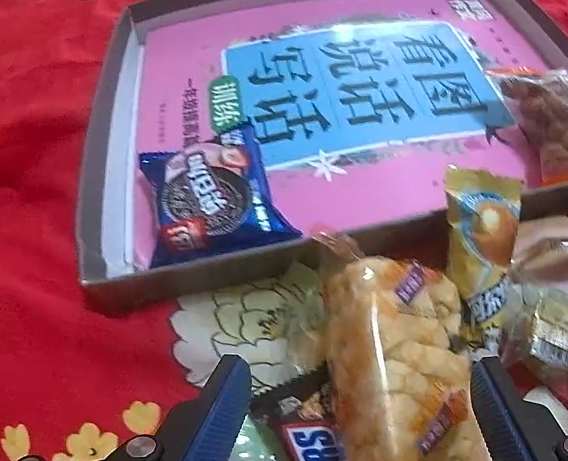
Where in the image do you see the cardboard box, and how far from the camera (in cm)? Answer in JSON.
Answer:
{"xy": [106, 170], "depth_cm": 21.1}

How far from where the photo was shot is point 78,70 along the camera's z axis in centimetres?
26.6

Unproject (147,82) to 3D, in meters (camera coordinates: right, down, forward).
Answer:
(-0.094, -0.098, 0.258)

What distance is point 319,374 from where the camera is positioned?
148mm

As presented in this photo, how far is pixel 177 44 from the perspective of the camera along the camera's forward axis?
0.276 m

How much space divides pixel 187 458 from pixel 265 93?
0.691 ft

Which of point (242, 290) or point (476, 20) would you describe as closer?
point (242, 290)

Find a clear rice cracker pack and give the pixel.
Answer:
[393, 365]

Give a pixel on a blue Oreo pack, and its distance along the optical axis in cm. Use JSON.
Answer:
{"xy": [215, 204], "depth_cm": 17.8}

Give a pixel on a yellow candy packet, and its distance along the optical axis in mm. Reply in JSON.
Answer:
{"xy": [485, 231], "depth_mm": 143}

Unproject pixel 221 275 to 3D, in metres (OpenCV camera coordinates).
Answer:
(-0.026, 0.018, 0.170)

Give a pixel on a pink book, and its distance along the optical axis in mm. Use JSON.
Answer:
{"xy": [185, 60], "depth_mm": 265}

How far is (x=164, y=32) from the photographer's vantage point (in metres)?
0.284

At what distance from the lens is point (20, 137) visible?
236 mm

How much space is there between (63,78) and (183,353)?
22.2cm

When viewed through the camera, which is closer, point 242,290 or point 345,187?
point 242,290

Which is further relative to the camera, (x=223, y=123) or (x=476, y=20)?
(x=476, y=20)

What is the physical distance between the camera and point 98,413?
0.519 feet

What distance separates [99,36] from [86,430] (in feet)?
0.917

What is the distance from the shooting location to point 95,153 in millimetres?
203

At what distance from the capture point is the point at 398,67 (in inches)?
9.65

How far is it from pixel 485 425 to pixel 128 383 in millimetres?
142
